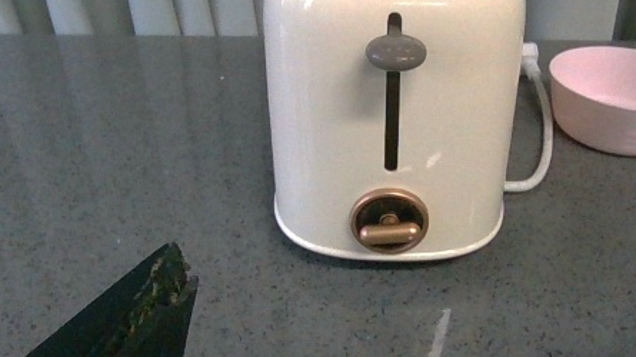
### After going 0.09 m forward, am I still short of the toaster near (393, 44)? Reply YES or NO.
YES

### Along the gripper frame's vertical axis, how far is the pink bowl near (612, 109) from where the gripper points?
In the gripper's own frame, the vertical correction needed to align with the pink bowl near (612, 109) is 0.114 m down.

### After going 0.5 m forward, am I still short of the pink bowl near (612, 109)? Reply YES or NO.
NO

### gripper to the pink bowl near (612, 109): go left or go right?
Measured against the claw, the pink bowl near (612, 109) lies right.

